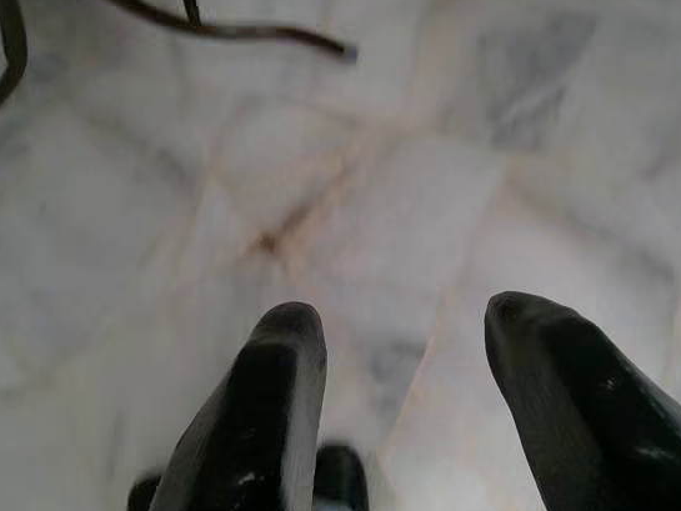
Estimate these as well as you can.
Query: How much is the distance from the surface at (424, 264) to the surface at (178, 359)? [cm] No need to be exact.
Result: roughly 36 cm
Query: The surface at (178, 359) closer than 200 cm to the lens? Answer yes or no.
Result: Yes
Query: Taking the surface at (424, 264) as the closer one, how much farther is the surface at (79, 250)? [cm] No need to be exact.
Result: About 13 cm further away.
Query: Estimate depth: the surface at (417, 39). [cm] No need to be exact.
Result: Maybe 81 cm.
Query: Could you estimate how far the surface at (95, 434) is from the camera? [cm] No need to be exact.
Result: Maybe 70 cm.
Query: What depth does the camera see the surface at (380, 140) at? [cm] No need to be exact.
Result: Close to 76 cm.
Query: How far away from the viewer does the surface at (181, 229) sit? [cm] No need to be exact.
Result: It's roughly 77 cm from the lens.
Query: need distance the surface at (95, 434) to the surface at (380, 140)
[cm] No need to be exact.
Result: It's about 58 cm.
